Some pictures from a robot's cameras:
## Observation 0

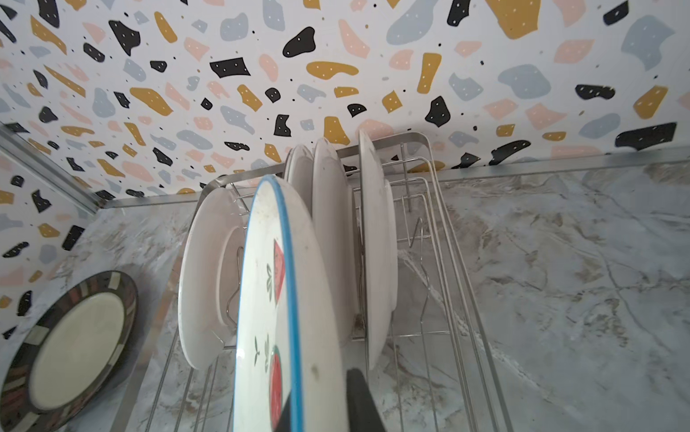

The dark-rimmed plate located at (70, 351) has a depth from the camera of 43.3 cm.
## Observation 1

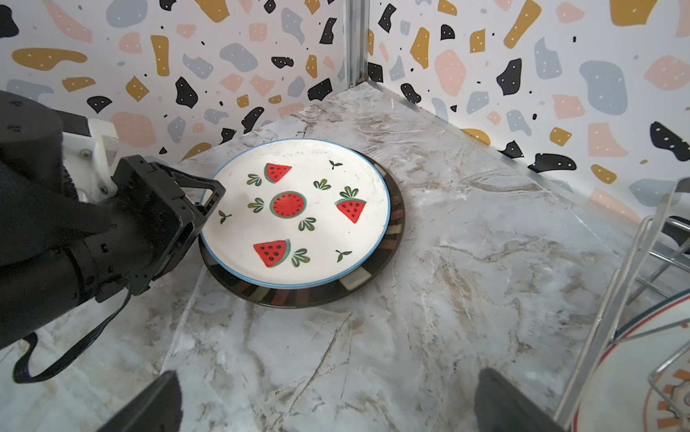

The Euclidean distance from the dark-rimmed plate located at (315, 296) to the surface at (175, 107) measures 38.1 cm.
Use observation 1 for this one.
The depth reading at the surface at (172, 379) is 8.6 cm.
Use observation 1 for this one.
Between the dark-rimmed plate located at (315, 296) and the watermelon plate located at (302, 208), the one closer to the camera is the dark-rimmed plate.
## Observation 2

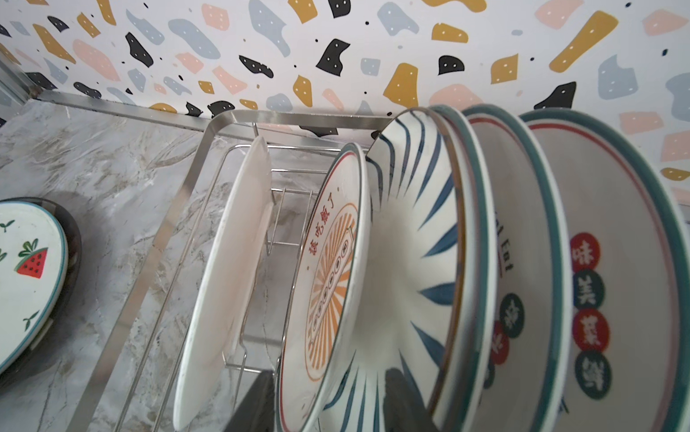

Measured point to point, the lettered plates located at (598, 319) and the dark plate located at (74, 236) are 43.8 cm apart.
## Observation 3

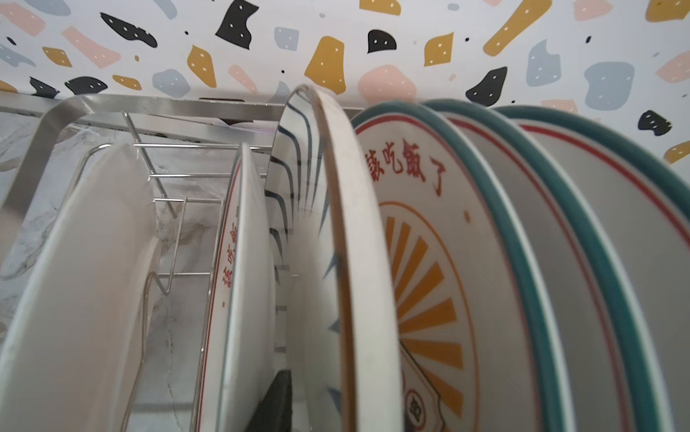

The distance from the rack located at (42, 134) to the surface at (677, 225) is 27.2 cm.
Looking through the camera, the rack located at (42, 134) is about 15.9 cm away.
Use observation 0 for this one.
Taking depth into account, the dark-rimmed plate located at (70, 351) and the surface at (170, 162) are 33.0 cm apart.
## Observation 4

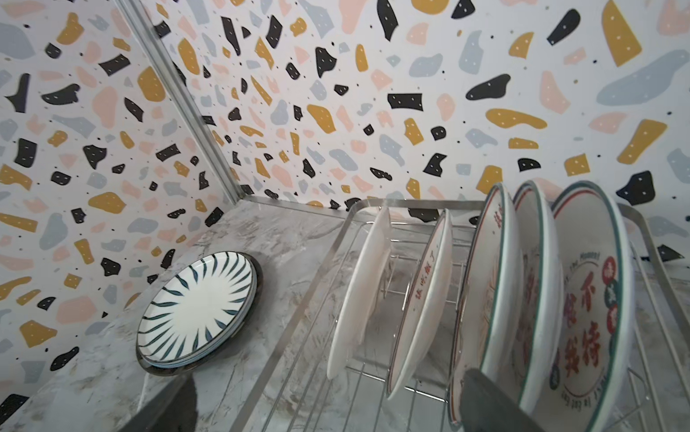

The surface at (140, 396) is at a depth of 42.3 cm.
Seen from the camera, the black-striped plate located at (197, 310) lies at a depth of 48.5 cm.
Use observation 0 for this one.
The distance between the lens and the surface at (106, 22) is 37.2 cm.
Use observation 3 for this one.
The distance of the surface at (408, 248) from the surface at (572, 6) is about 24.2 cm.
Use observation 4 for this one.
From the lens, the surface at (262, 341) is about 43.9 cm away.
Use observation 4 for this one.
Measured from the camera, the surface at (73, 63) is 52.9 cm away.
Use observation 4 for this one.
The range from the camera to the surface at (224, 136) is 71.3 cm.
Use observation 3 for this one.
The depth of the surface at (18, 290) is 22.2 cm.
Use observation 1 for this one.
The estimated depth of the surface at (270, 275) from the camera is 27.3 cm.
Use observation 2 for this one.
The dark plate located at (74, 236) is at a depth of 30.7 cm.
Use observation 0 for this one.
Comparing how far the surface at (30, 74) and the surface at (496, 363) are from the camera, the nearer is the surface at (496, 363).
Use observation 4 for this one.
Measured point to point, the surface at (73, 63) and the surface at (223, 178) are 35.9 cm apart.
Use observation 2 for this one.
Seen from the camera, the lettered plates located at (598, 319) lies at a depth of 13.5 cm.
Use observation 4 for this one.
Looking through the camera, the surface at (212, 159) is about 75.8 cm away.
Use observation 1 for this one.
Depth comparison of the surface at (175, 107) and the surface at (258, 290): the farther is the surface at (175, 107).
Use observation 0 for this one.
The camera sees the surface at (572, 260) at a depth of 33.9 cm.
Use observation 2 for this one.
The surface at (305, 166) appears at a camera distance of 38.2 cm.
